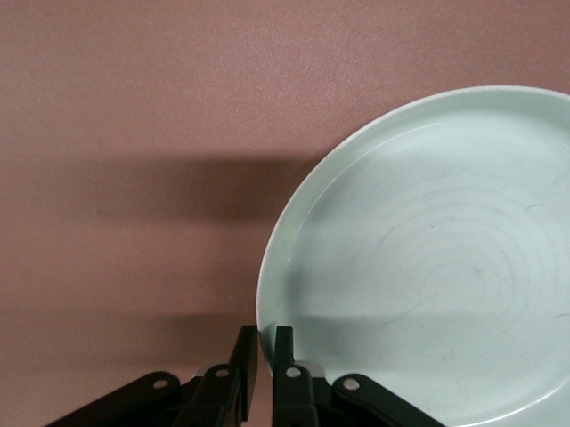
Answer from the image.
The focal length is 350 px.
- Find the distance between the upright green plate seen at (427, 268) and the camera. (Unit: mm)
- In this image, the depth of the upright green plate seen at (427, 268) is roughly 160 millimeters.
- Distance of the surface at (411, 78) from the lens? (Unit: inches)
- In camera coordinates, the surface at (411, 78) has a depth of 5.5 inches.
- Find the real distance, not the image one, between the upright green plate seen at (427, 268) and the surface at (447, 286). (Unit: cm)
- The real-world distance between the upright green plate seen at (427, 268) and the surface at (447, 286) is approximately 1.4 centimeters.
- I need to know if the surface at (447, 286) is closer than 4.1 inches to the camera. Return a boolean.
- False
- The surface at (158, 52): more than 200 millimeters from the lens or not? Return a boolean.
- False
